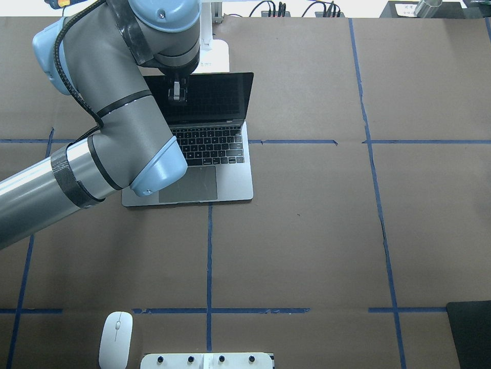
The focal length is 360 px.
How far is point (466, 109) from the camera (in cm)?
93.5
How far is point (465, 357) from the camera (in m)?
0.733
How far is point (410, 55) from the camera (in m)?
0.990
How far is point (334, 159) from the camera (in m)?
0.888
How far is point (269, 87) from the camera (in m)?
0.957
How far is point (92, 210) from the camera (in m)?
0.830
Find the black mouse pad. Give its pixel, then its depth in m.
(490, 333), 0.744 m
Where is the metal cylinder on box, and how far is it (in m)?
(424, 8), 1.076 m
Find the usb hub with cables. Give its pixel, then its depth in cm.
(281, 6), 113.4 cm
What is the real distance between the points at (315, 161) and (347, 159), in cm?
7.9
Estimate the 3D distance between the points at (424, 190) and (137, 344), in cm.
74.0
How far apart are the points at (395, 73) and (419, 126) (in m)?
0.167
